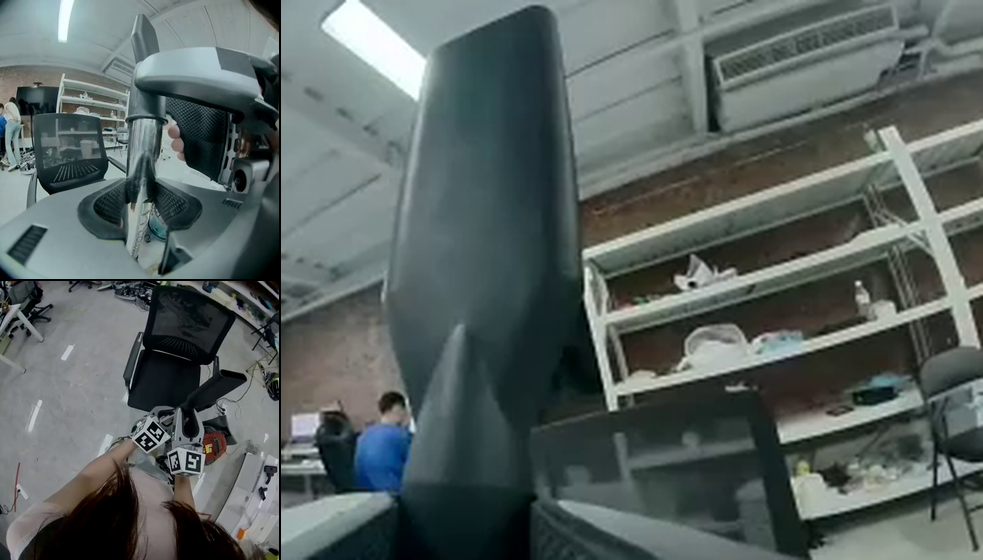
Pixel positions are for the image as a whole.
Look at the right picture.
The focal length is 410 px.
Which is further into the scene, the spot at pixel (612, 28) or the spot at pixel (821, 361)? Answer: The spot at pixel (821, 361).
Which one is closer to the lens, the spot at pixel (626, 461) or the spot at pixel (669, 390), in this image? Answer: The spot at pixel (626, 461).
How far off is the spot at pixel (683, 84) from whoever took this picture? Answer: 309 centimeters.
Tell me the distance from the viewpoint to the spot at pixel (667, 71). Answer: 291 centimeters.
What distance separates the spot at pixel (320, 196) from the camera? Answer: 267 centimeters.
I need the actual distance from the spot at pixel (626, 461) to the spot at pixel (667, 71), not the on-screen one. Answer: 286 centimeters.
